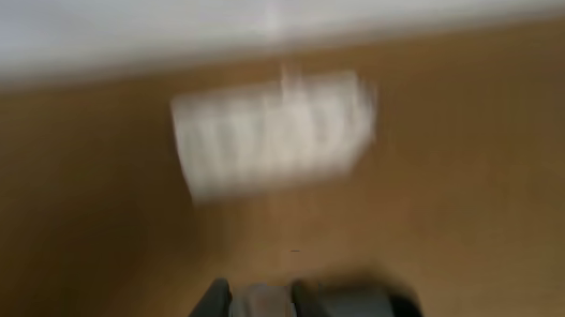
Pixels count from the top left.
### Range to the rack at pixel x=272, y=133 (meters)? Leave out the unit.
0.428

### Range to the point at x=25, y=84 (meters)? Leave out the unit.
0.417

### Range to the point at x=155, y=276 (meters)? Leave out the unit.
0.339

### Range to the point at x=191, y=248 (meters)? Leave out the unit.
0.356

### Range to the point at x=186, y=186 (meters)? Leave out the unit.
0.385

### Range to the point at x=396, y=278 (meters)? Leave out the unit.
0.366

